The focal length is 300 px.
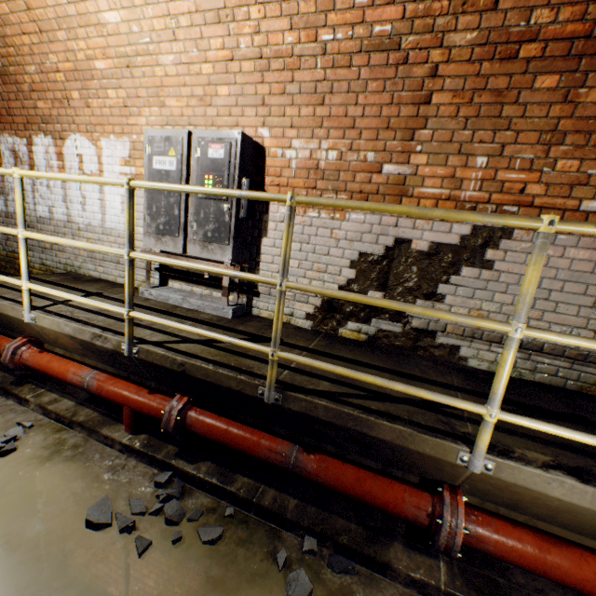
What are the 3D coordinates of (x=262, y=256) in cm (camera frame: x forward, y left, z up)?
(341, 41, 47)

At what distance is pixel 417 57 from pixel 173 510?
3.89 metres

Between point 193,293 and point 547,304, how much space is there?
3.63 meters

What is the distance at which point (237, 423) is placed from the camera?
90.4 inches

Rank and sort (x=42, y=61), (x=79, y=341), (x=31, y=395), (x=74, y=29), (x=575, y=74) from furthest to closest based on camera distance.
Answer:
(x=42, y=61) > (x=74, y=29) > (x=31, y=395) > (x=79, y=341) > (x=575, y=74)

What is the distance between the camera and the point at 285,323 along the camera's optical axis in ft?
11.2

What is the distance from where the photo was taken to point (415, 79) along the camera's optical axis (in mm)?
2479

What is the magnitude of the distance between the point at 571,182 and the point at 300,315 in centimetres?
260

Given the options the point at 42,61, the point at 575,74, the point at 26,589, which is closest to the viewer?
the point at 26,589

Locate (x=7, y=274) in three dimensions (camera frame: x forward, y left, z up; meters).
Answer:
(5.01, 4.88, 0.40)

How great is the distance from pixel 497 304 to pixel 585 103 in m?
1.59

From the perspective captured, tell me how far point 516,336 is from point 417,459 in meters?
0.95

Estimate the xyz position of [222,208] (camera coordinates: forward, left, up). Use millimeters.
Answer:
(3121, 795, 941)

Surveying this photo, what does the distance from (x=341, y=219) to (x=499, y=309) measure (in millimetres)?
1681

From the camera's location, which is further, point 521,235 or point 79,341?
point 79,341

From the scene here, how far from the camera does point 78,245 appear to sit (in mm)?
2383

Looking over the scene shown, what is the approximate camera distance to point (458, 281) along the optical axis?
274cm

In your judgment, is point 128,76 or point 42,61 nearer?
point 128,76

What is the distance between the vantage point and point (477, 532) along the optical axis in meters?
1.71

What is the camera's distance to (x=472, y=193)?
258 centimetres

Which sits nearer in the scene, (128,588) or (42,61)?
(128,588)

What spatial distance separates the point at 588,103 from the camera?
218 cm

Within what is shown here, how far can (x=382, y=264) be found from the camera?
2.96 meters
